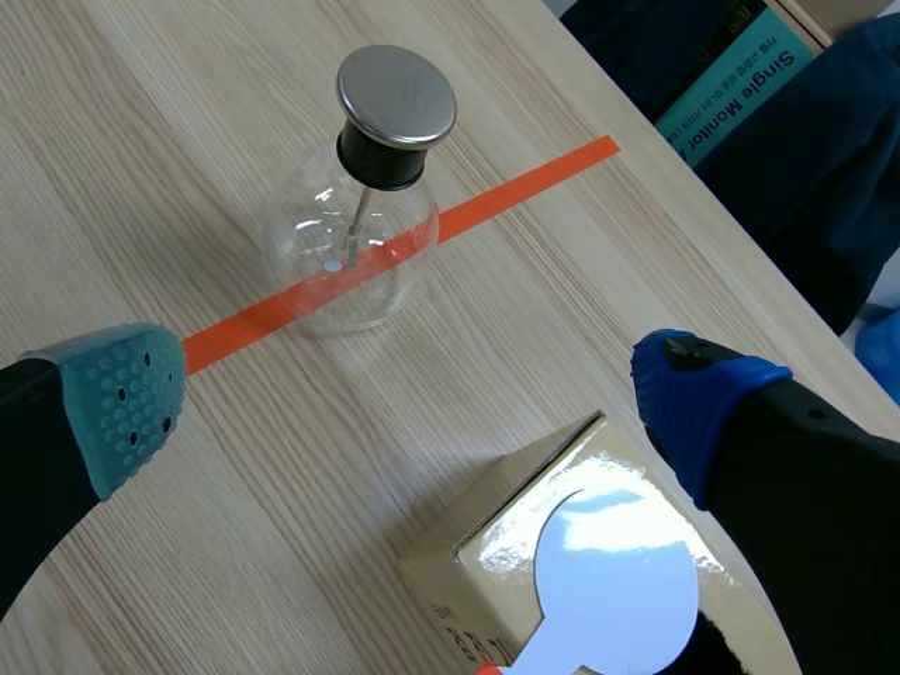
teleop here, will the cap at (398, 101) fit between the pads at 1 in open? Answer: no
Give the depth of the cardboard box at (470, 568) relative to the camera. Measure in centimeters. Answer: 20.6 cm
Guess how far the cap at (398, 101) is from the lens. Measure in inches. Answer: 8.6 in
